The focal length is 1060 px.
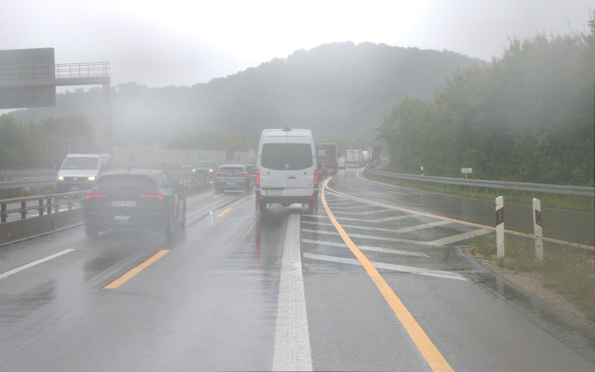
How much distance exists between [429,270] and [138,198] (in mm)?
7316

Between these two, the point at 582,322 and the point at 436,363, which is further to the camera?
the point at 582,322

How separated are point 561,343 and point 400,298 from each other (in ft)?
9.95

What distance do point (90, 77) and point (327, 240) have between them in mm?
47349

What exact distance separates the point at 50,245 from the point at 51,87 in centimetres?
5872

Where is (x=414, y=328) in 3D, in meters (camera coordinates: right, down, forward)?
(1.12, 1.37, 10.00)

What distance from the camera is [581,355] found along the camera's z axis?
28.1 feet

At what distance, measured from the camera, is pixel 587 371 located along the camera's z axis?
26.1 ft

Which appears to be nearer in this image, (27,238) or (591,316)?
(591,316)

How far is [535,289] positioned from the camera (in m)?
13.4

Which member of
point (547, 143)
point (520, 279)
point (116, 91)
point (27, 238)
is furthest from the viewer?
point (116, 91)

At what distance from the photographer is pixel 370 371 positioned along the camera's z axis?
799 cm

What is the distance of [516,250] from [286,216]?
15.0 m

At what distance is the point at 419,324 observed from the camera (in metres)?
10.3

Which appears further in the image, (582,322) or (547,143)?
(547,143)

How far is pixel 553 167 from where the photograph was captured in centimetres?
5055

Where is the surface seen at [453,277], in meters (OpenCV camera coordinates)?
(2.16, 1.29, 14.53)

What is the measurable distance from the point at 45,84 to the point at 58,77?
3.57ft

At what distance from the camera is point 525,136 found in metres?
55.8

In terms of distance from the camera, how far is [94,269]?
20.7 metres

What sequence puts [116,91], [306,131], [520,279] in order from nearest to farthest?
[520,279]
[306,131]
[116,91]

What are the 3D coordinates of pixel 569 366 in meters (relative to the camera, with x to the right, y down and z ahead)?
(2.09, 1.40, 8.12)

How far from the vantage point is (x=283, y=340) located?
9.25 m
